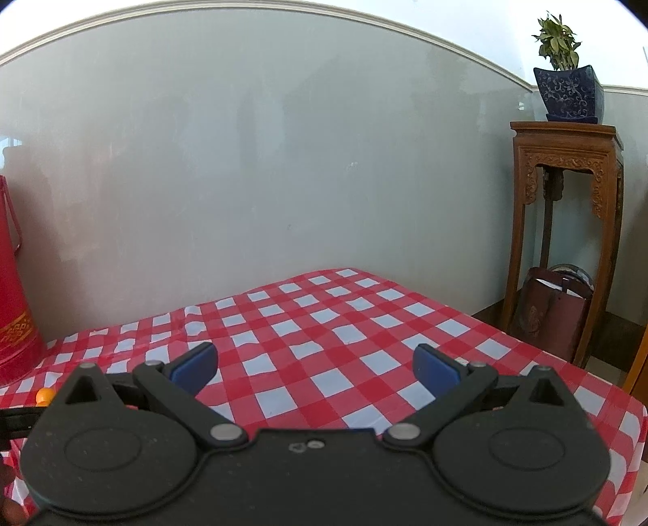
Q: quick check: pixel [344, 268] or pixel [167, 309] closer to cam?
A: pixel [167, 309]
Q: Estimate the distance that separates pixel [124, 432] and pixel [323, 246].
A: roughly 518 mm
Q: depth of pixel [296, 289]
A: roughly 493 mm
Q: am i right that pixel [301, 124] is further from camera than pixel [318, 356]
A: yep
